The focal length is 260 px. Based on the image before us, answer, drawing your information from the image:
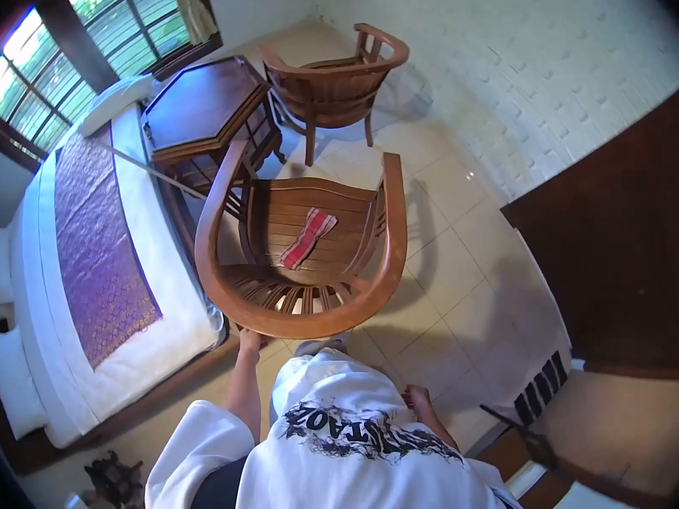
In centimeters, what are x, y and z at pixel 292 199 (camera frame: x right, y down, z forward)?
(-18.8, -22.1, 101.6)

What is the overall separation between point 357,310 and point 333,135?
128.5 centimetres

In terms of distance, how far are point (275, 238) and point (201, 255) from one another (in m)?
0.405

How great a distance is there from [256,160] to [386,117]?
0.913 metres

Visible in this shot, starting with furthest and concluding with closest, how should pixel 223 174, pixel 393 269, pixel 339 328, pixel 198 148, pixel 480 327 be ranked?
pixel 480 327, pixel 198 148, pixel 223 174, pixel 393 269, pixel 339 328

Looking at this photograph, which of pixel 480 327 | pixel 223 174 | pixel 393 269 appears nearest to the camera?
pixel 393 269

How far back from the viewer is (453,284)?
1355 mm

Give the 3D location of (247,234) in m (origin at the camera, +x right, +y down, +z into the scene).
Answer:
(-0.340, -0.075, 0.918)

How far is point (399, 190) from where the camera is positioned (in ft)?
2.436

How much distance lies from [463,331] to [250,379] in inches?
48.89

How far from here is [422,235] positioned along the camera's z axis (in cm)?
141.0

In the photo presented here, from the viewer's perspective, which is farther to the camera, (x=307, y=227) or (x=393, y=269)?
(x=307, y=227)

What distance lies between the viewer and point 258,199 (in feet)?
3.178

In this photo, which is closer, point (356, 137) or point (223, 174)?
point (223, 174)

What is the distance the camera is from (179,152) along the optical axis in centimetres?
81.9

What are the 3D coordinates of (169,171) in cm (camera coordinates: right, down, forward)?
(-71.8, -34.9, 88.8)

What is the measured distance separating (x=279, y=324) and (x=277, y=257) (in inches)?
18.19

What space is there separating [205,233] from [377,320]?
3.194ft

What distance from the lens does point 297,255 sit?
0.969 metres

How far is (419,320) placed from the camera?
1.337m

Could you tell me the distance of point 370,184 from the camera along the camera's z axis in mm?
1500

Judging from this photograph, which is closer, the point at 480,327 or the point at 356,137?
the point at 480,327

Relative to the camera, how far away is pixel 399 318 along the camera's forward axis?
52.44 inches
